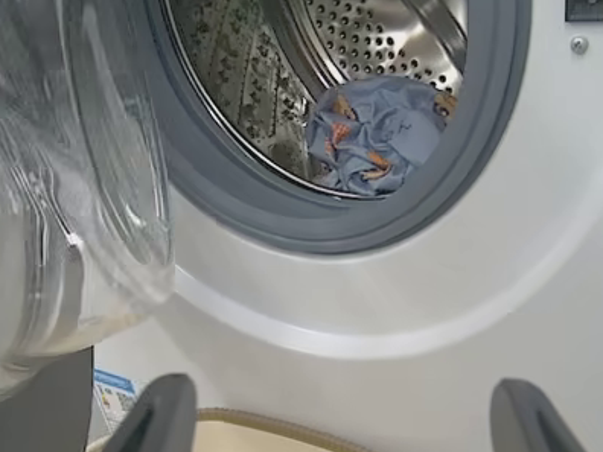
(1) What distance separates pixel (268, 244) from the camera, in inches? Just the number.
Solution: 21.8
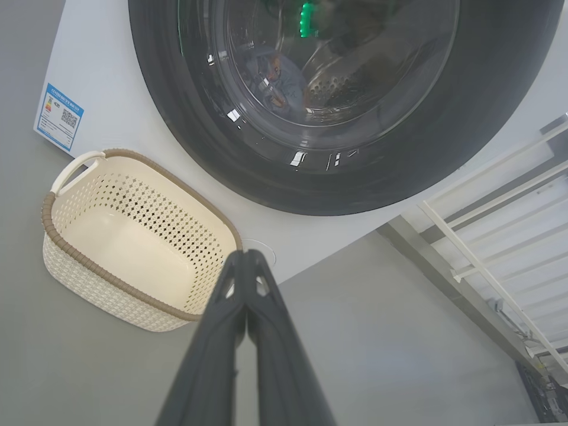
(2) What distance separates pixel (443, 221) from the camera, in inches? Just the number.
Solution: 60.8
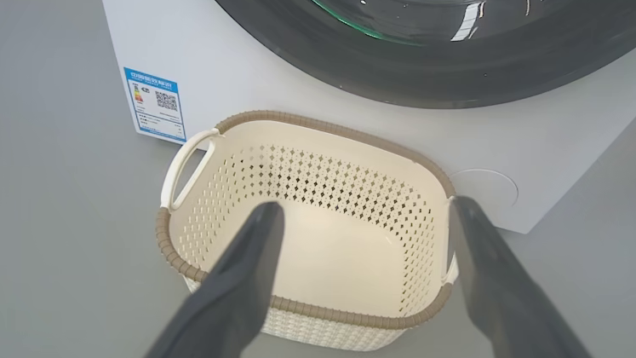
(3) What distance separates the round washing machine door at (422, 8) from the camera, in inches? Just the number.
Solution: 14.1
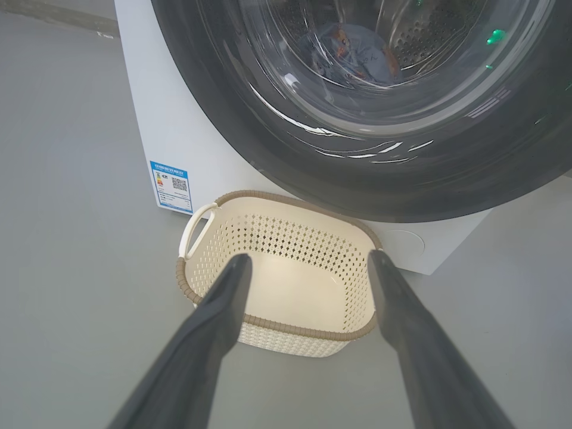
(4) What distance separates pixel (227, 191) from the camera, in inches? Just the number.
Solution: 20.7
